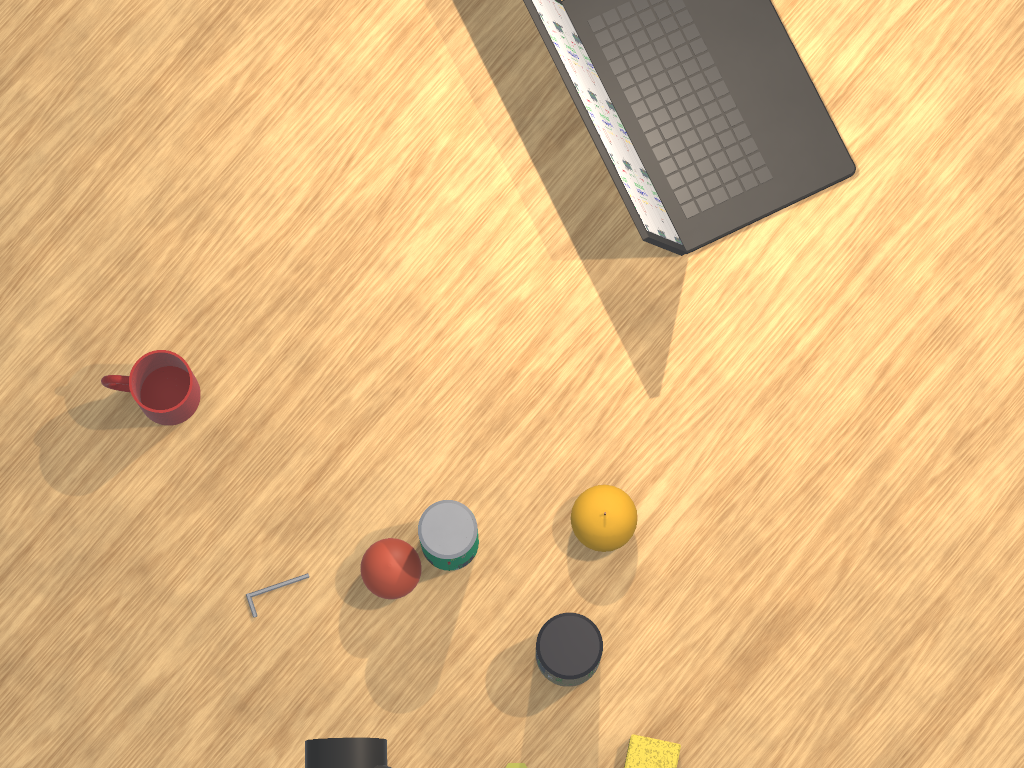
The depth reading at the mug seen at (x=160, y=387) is 368 cm.
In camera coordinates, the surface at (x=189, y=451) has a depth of 367 cm.
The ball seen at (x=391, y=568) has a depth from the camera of 358 cm.
